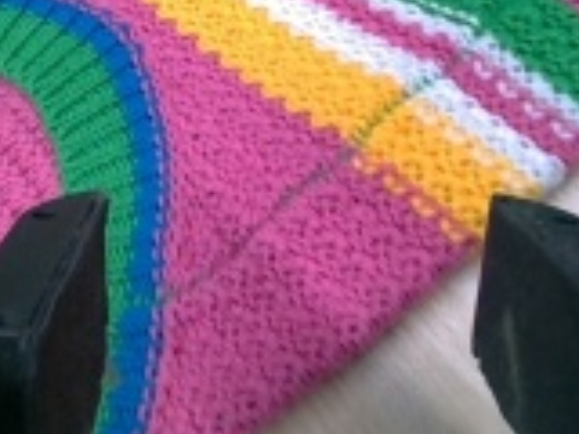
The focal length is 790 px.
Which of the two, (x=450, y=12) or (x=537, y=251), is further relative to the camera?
(x=450, y=12)

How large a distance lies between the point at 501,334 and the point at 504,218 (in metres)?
0.014

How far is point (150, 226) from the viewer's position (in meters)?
0.142

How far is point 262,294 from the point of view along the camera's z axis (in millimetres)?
135

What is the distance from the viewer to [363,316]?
13.2 cm

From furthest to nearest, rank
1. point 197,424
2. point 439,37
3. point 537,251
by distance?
point 439,37 > point 197,424 > point 537,251

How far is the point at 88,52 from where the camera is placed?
0.159 metres

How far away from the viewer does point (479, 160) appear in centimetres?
13.9

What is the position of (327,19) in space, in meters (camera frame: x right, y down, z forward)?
(0.007, -0.039, 0.154)

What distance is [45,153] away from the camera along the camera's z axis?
0.155 m

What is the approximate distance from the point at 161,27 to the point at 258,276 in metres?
0.058

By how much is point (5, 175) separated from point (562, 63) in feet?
0.354

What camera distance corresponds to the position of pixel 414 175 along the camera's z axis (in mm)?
139

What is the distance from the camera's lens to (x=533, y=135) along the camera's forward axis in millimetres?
140

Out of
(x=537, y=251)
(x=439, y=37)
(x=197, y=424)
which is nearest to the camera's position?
(x=537, y=251)

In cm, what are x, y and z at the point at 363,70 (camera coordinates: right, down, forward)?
(1.3, -2.7, 14.8)

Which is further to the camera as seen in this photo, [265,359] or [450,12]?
[450,12]

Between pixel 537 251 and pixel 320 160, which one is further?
pixel 320 160

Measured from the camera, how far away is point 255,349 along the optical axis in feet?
0.431

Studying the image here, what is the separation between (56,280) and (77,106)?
8.5 centimetres

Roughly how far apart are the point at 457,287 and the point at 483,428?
0.91 inches

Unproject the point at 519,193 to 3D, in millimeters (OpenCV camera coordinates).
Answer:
(38, -4, 137)

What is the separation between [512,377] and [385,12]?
8.3 centimetres
